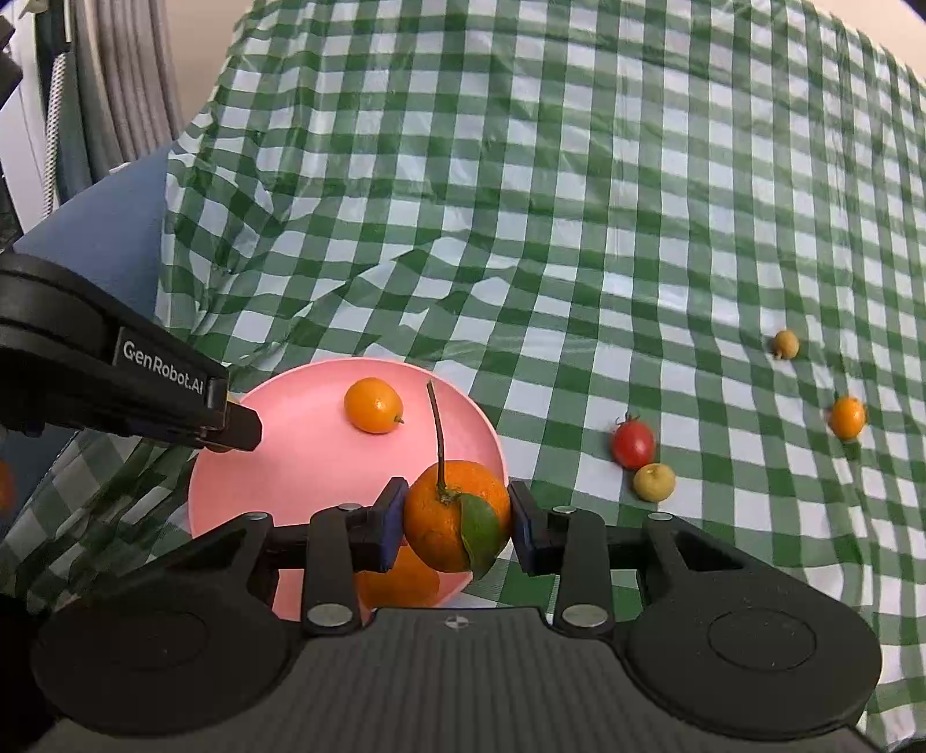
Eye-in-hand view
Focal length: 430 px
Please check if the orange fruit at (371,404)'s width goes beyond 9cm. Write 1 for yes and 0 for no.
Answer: 0
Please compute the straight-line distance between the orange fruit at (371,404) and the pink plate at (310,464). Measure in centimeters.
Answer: Around 5.8cm, point to point.
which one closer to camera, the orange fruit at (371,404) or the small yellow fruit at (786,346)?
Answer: The orange fruit, by the look of it.
